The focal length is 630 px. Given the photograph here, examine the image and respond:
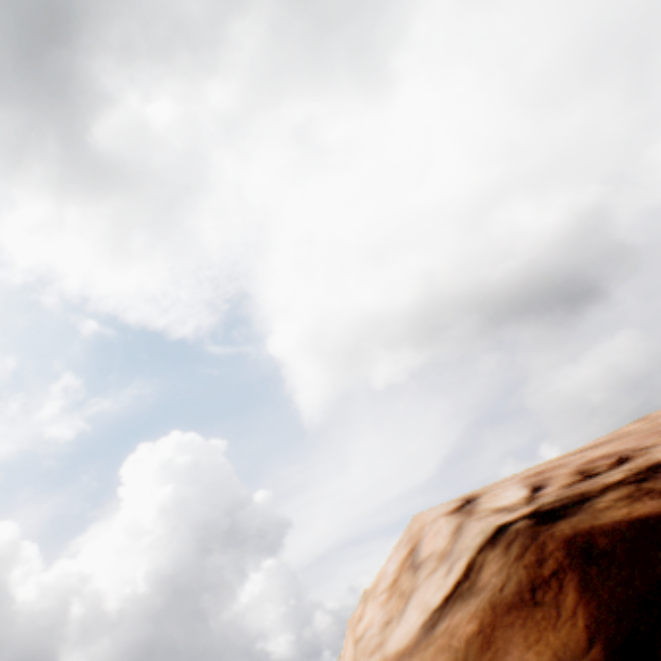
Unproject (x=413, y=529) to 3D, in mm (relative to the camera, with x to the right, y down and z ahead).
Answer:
(462, 1186, 3666)

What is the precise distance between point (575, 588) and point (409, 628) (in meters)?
0.85

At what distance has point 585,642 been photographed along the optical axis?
1944 millimetres

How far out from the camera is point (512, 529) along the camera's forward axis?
98.7 inches

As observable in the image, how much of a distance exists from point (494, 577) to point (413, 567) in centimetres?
92

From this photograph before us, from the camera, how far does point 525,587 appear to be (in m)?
2.16

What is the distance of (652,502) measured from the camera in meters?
2.38

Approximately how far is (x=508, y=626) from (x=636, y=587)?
40 cm

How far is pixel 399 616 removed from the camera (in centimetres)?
283

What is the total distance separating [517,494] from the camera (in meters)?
3.35

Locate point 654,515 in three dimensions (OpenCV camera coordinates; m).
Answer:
(1.05, 0.64, 2.23)

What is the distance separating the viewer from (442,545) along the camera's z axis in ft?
9.97

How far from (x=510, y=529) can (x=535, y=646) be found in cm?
54

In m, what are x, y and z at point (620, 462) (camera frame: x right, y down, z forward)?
(1.38, 0.69, 3.30)

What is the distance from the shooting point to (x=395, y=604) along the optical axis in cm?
300

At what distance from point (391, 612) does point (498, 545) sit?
78cm

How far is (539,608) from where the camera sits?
2091mm

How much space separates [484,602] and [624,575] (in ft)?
1.49
